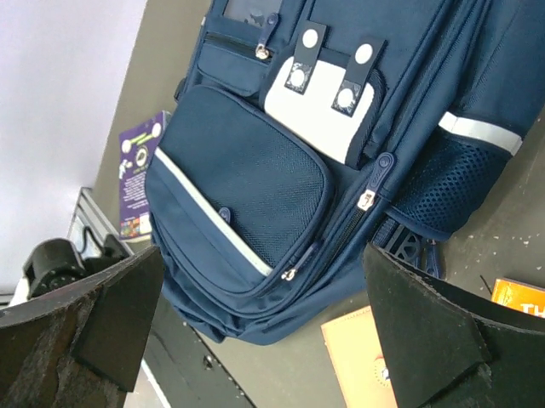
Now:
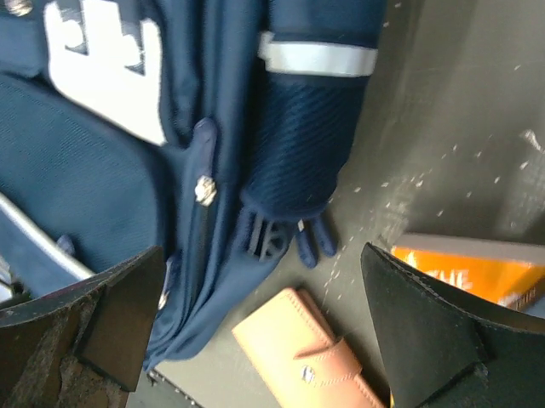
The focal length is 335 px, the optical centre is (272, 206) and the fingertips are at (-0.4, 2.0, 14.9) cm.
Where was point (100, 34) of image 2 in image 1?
[321, 84]
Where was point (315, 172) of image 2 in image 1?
[460, 206]
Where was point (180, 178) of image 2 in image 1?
[345, 188]
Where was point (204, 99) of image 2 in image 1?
[391, 140]
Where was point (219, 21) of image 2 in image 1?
[422, 97]
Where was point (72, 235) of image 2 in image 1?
[232, 209]
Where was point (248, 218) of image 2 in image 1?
[391, 226]
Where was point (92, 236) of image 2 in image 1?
[250, 214]
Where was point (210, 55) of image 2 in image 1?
[408, 115]
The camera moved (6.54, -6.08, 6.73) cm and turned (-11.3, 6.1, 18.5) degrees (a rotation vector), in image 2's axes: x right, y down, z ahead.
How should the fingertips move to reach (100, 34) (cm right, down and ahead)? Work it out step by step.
Same point in image 1: (321, 84)
Lens distortion: small
With the camera's turn undone = (321, 84) rotated by (11.3, -6.1, -18.5) degrees = (232, -1)
Disparity in x = 232 − 100 = 132 px
Pixels from centre = 232 − 272 = -40 px
Depth = (focal length × move right − pixels from centre × move ahead) / disparity = (335 × 6.54 − (-40) × 6.73) / 132 = (2190.9 − (-269.2)) / 132 = 2460.1 / 132 = 18.6 cm
Right of the camera ≈ -9.7 cm
Down from the camera ≈ -9.7 cm
Offset = (right, down, depth) − fingertips = (-9.7, -9.7, 18.6) − (-0.4, 2.0, 14.9) = (-9.3, -11.7, 3.7) cm
Between the fingers? no
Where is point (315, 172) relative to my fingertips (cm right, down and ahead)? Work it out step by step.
Same point in image 1: (460, 206)
Lens distortion: small
With the camera's turn undone = (460, 206) rotated by (11.3, -6.1, -18.5) degrees = (402, 88)
Disparity in x = 402 − 315 = 87 px
Pixels from centre = 402 − 272 = 130 px
Depth = (focal length × move right − pixels from centre × move ahead) / disparity = (335 × 6.54 − 130 × 6.73) / 87 = (2190.9 − 874.9) / 87 = 1316 / 87 = 15.1 cm
Right of the camera = (x − centre x) × depth / focal length = (315 − 272) × 15.1 / 335 = 1.9 cm
Down from the camera = (y − centre y) × depth / focal length = (172 − 206) × 15.1 / 335 = -1.5 cm
Offset = (right, down, depth) − fingertips = (1.9, -1.5, 15.1) − (-0.4, 2.0, 14.9) = (2.3, -3.5, 0.2) cm
Between the fingers? no
